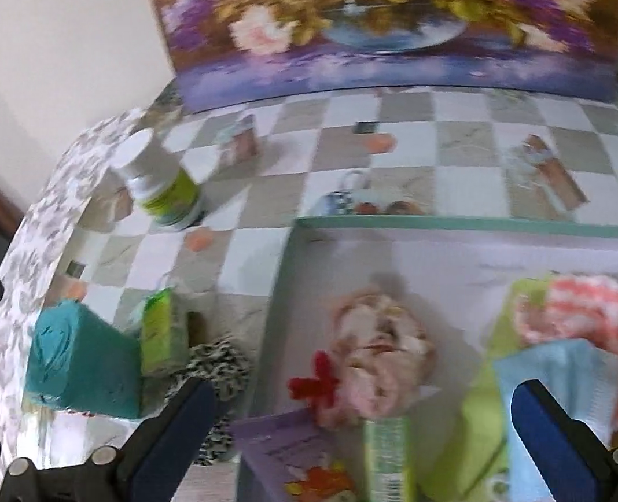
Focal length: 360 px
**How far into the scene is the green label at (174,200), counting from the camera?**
32.6 cm

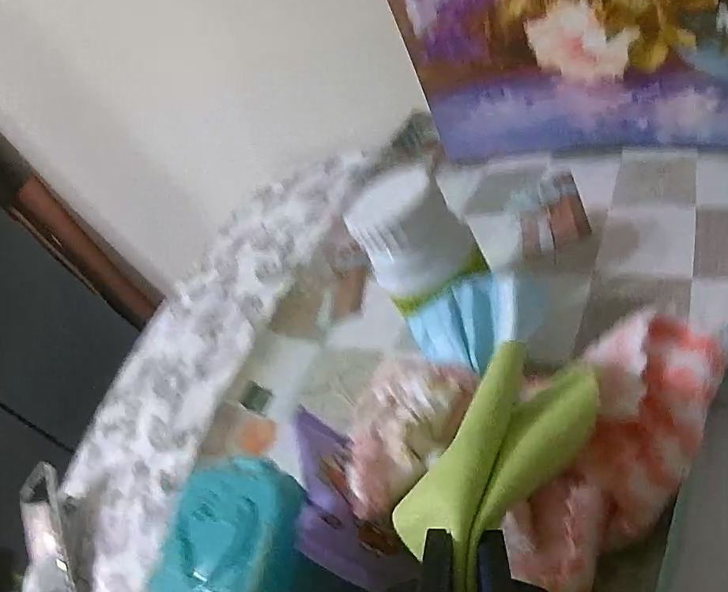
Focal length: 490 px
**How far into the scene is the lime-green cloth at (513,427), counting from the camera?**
14.1 cm

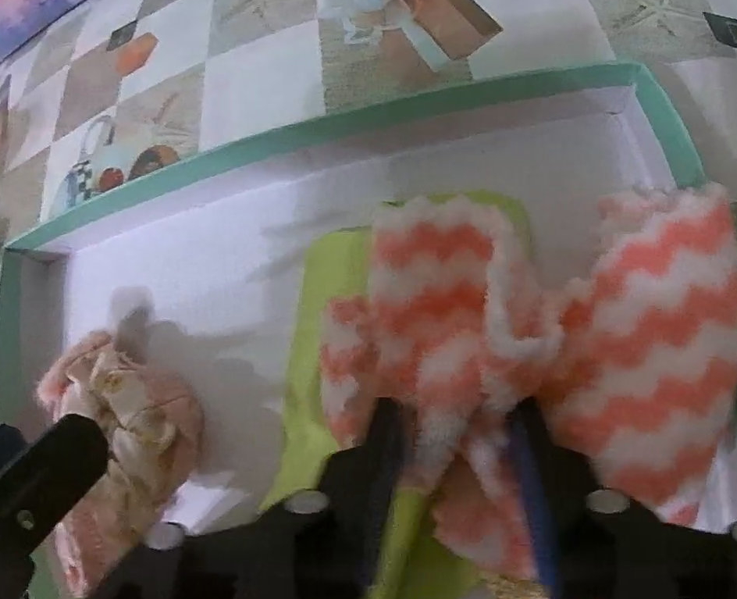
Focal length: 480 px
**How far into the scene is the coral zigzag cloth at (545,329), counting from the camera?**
10.3 cm

